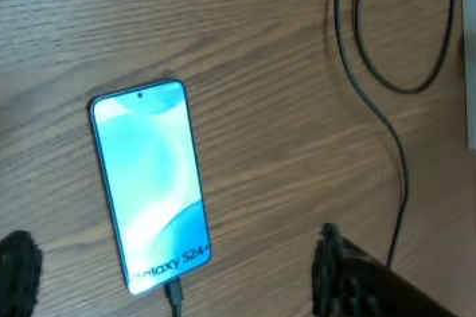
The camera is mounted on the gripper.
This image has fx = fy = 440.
Query: Tell me how far the end effector's fingertips are from the phone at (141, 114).
Result: 227 mm.
